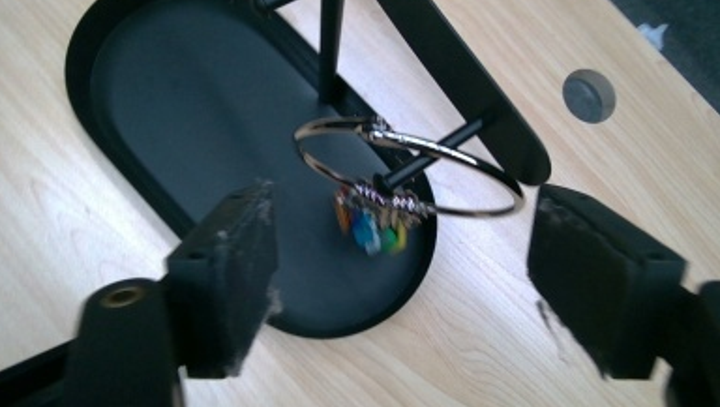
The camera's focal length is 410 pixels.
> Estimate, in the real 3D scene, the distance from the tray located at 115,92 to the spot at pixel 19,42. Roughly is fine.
About 3 in apart.
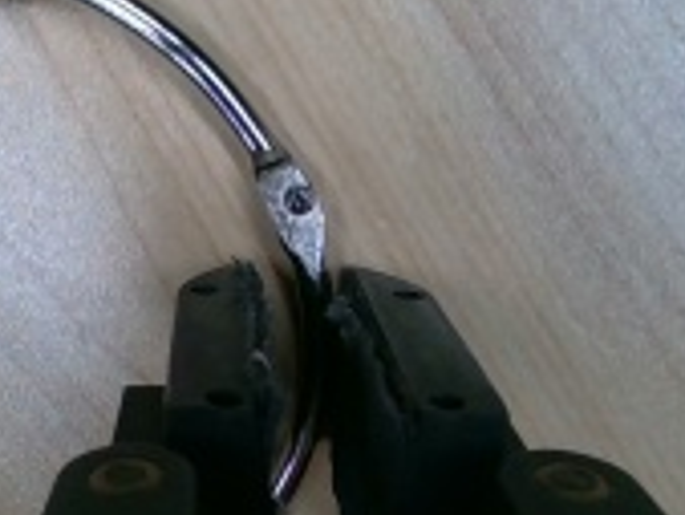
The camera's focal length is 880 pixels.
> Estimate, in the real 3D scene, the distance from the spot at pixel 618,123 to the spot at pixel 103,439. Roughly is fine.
About 3 in apart.
